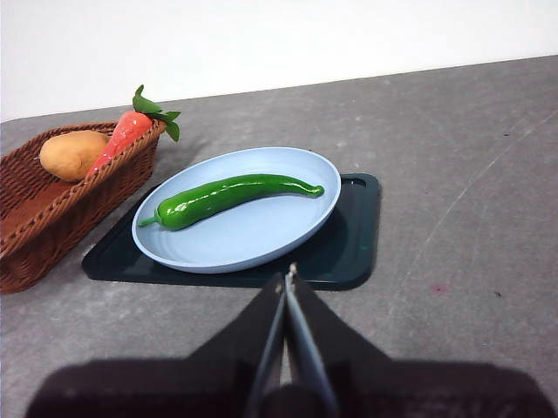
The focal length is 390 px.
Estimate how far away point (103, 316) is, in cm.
31.1
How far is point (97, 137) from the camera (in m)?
0.49
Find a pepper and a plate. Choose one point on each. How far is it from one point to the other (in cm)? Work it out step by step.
Pepper: pixel (227, 194), depth ≈ 38.4 cm
Plate: pixel (253, 239), depth ≈ 35.0 cm
Offset across the image ≈ 4.9 cm
Depth offset = 38.4 - 35.0 = 3.4 cm
Distance = √(offset across the image² + depth offset²) = √(4.9² + 3.4²) = 6.0 cm
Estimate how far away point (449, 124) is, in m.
0.48
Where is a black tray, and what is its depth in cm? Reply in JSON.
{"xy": [349, 248], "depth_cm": 32.0}
